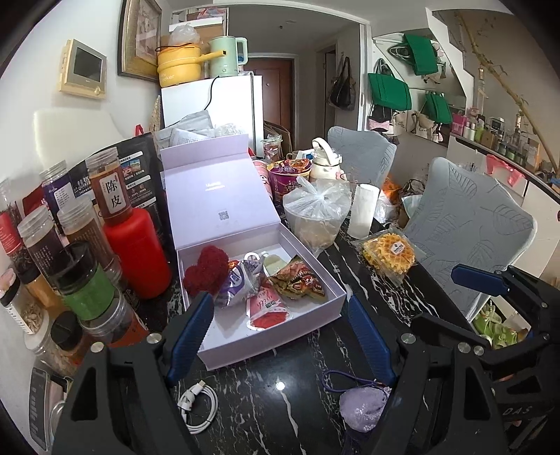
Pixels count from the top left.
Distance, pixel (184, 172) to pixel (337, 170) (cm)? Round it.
about 43 centimeters
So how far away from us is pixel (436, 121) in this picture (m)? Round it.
about 1.63 meters
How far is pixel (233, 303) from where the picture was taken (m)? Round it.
about 0.30 meters
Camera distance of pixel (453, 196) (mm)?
about 509 millimeters
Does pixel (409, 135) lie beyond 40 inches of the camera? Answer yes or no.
yes
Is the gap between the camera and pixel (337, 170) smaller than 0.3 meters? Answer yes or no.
no
